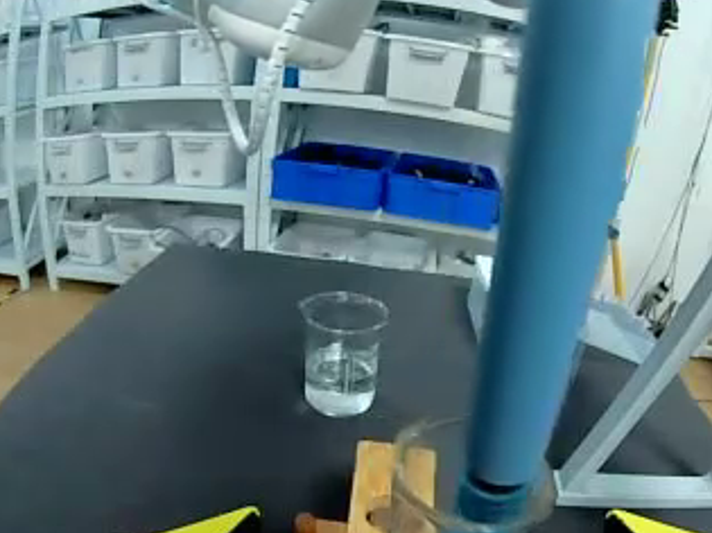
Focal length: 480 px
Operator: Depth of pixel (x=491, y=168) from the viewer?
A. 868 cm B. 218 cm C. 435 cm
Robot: B.
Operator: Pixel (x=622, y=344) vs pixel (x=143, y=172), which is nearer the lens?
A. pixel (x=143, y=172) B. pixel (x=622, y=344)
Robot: B.
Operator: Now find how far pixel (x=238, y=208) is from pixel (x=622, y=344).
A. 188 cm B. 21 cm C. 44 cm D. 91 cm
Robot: A.
